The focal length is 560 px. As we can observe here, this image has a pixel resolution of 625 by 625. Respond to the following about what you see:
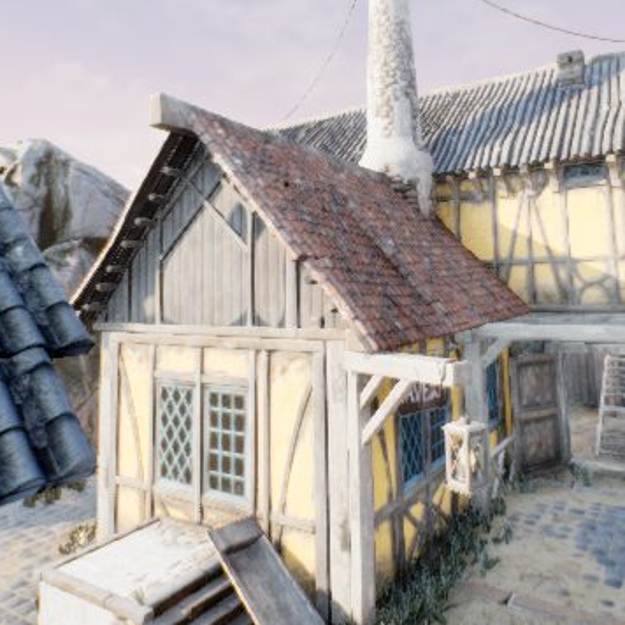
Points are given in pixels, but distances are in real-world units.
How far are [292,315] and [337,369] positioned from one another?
2.68 ft

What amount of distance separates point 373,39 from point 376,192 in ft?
13.1

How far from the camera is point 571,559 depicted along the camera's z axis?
7.71 metres

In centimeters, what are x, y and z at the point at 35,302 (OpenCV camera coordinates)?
(-118, -6, 251)

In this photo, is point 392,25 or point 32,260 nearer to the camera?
point 32,260

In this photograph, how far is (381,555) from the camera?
6.75m

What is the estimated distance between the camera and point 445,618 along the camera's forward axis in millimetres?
6608

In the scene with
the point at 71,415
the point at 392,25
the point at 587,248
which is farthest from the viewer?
the point at 392,25

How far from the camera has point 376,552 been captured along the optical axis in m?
6.65

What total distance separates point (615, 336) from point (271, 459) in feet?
15.9

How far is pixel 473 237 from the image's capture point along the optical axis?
1166 centimetres

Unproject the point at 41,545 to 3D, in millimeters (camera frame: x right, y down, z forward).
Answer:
(-3823, 3198, 8925)

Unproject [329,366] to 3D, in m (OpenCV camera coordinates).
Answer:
(0.20, 0.53, 6.26)

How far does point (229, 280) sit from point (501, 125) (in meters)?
7.98

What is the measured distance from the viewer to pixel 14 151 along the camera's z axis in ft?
45.6

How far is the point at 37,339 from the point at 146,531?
5.61 m

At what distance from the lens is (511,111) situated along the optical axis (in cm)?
1216

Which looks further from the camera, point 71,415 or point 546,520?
point 546,520

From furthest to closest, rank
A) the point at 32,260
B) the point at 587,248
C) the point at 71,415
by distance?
the point at 587,248 > the point at 32,260 > the point at 71,415

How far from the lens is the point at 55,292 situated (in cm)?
255

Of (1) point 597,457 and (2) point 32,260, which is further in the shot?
(1) point 597,457

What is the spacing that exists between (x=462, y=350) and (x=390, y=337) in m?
3.34

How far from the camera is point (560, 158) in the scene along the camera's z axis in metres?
10.0
